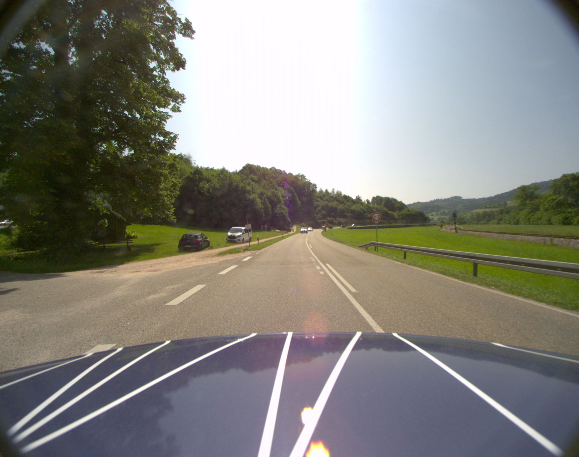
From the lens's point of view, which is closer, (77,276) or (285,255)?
(77,276)

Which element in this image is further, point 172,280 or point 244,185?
point 244,185

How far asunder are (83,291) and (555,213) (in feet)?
382

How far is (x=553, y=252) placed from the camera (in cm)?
1483

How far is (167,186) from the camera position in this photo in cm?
1851

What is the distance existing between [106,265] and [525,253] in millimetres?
25627

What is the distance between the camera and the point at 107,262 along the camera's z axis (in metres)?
11.3

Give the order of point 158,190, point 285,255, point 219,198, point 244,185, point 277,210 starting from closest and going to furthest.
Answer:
point 285,255, point 158,190, point 219,198, point 244,185, point 277,210

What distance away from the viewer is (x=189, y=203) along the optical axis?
5551cm

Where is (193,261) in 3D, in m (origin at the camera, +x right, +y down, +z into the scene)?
(-5.62, 1.80, 11.81)

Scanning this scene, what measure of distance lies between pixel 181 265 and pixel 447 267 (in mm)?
13735

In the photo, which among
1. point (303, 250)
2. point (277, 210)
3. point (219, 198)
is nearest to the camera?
point (303, 250)

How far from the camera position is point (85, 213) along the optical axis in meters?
14.6

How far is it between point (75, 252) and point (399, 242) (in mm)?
30912

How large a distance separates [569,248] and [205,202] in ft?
187

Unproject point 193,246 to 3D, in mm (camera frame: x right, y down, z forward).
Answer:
(-7656, 1271, 15995)

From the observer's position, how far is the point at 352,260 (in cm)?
1070

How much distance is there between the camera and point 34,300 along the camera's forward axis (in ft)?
17.5

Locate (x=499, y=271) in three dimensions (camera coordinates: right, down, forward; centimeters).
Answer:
(550, 107, 536)

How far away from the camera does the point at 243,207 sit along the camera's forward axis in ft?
181

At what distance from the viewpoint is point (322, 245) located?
785 inches

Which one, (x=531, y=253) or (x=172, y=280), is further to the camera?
(x=531, y=253)

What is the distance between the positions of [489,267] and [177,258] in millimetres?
15305
